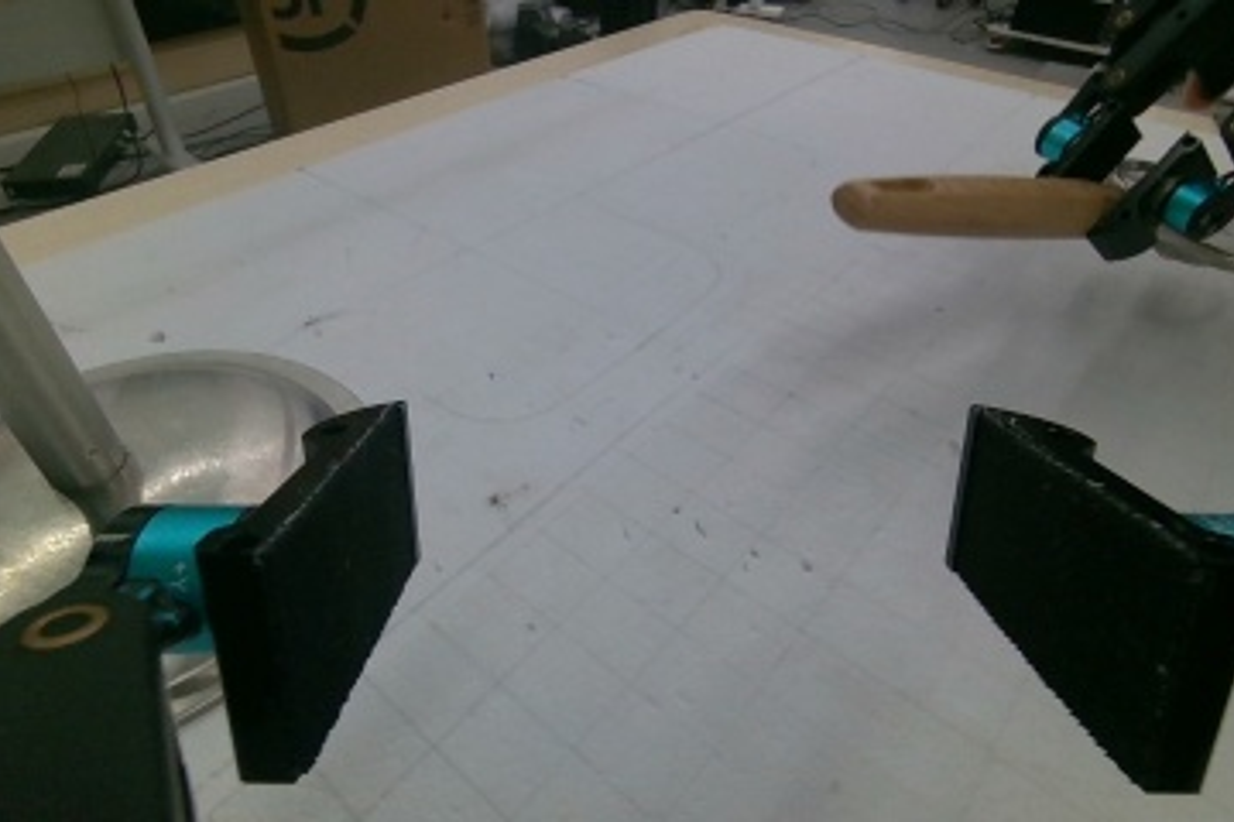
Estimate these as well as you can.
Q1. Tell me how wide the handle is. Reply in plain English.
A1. A gripper closing on the handle needs an opening of about 18 mm.

